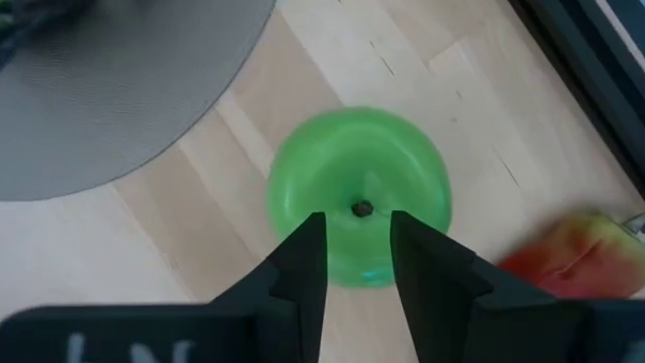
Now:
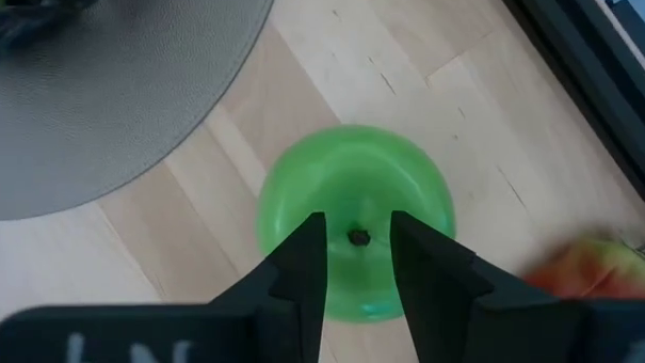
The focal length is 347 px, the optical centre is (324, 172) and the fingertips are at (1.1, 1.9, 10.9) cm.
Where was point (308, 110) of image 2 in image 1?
[312, 93]
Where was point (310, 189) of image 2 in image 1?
[317, 168]
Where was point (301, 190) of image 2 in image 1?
[308, 169]
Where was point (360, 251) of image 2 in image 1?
[363, 221]
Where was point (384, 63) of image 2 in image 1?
[385, 47]
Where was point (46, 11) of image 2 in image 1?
[67, 0]
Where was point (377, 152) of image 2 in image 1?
[380, 131]
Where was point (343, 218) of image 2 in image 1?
[347, 193]
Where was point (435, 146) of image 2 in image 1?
[434, 127]
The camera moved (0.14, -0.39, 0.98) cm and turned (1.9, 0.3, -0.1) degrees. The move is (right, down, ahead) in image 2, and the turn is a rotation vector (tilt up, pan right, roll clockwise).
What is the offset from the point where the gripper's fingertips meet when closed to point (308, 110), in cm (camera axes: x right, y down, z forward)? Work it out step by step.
In image 1: (312, 93)
Lens distortion: small
Without the rotation = (312, 93) rotated by (-1.9, -0.3, 0.1) degrees = (310, 105)
Shift in y = 105 - 110 = -5 px, too small to triangulate
Estimated depth ≈ 16.9 cm
Right of the camera = (x - centre x) × depth / focal length = (308 - 324) × 16.9 / 347 = -0.8 cm
Down from the camera = (y - centre y) × depth / focal length = (110 - 172) × 16.9 / 347 = -3.0 cm
From the fingertips = (right, down, depth) - fingertips = (-0.8, -3.0, 16.9) - (1.1, 1.9, 10.9) = (-1.9, -4.9, 6.0) cm
Between the fingers? no
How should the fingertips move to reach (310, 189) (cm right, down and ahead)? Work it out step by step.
In image 1: (317, 168)
Lens distortion: small
Without the rotation = (317, 168) rotated by (-1.9, -0.3, 0.1) degrees = (315, 179)
Shift in y = 179 - 189 = -10 px
Pixels from centre = 179 - 172 = 7 px
Depth = (focal length × move down - pixels from centre × move ahead) / shift = (347 × (-0.39) - 7 × 0.98) / (-10) = (-135.33 - 6.86) / (-10) = -142.19 / (-10) = 14.2 cm
Right of the camera = (x - centre x) × depth / focal length = (310 - 324) × 14.2 / 347 = -0.6 cm
Down from the camera = (y - centre y) × depth / focal length = (189 - 172) × 14.2 / 347 = 0.7 cm
From the fingertips = (right, down, depth) - fingertips = (-0.6, 0.7, 14.2) - (1.1, 1.9, 10.9) = (-1.7, -1.2, 3.3) cm
Between the fingers? no
